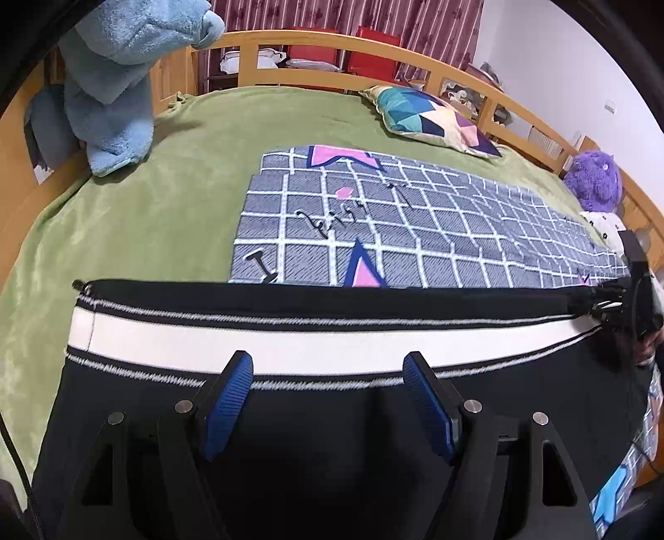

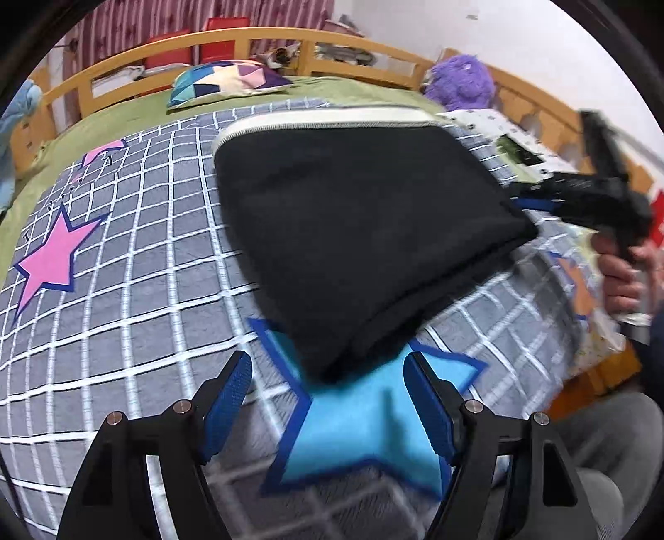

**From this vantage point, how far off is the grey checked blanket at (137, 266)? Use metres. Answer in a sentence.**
The grey checked blanket at (137, 266) sits about 0.176 metres away.

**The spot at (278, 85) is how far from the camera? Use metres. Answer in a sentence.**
Its depth is about 0.563 metres.

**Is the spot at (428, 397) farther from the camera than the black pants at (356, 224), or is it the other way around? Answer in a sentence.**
That would be the black pants at (356, 224).

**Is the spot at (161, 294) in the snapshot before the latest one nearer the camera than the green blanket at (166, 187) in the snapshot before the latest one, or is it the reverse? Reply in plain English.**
The spot at (161, 294) in the snapshot before the latest one.

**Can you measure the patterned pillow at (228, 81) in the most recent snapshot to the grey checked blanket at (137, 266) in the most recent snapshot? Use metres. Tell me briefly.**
Roughly 0.649 metres in a straight line.

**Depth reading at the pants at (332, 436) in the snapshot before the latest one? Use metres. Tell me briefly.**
0.118 metres, roughly.

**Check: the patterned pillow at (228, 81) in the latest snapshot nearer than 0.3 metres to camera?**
no

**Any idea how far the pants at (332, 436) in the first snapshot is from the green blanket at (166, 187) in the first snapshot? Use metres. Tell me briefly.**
0.331 metres or so.

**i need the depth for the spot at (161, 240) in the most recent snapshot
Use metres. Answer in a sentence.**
I'd say 0.196 metres.

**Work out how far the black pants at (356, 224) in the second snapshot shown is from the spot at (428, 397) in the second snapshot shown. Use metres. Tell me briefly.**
Around 0.131 metres, point to point.

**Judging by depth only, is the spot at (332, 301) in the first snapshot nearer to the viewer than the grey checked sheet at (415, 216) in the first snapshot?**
yes

